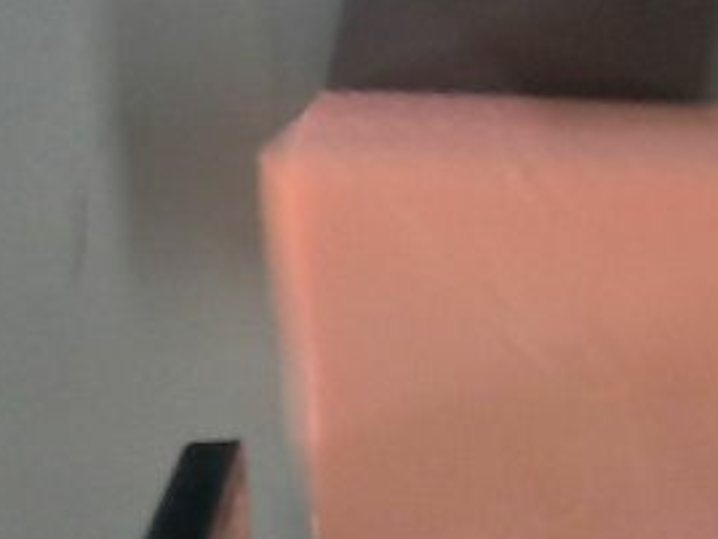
Pick the farther one: the spot at 137,526 or the spot at 46,377. Answer in a sentence.
Answer:
Of the pair the spot at 137,526 and the spot at 46,377, the one farther out is the spot at 46,377.
Is the distance from the camera to the spot at 174,305 greater than the distance to the orange block near 545,444?
Answer:
Yes.
Judging from the image, how far is the spot at 359,113 from the orange block near 545,444? Answer in a sentence.
Answer:
The straight-line distance between the spot at 359,113 and the orange block near 545,444 is 5.1 cm.
Find the distance between the spot at 174,305 and the spot at 535,228. Reply in plain English.
Answer:
Straight-line distance, the spot at 174,305 to the spot at 535,228: 8.4 cm.
Between the spot at 359,113 and the spot at 535,228, which is further from where the shot was taken? Answer in a sentence.
Answer:
Between the spot at 535,228 and the spot at 359,113, the greater distance from the camera belongs to the spot at 359,113.
Depth estimate for the spot at 174,238, please. Answer in a sentence.
Answer:
The depth of the spot at 174,238 is 19.3 cm.
What is the depth value of the spot at 521,310? Answer in a sentence.
Answer:
From where the picture was taken, the spot at 521,310 is about 13.0 cm away.
Please estimate how far the spot at 46,377 lies from the spot at 521,310. Reply in plain English.
Answer:
Straight-line distance, the spot at 46,377 to the spot at 521,310: 9.8 cm.
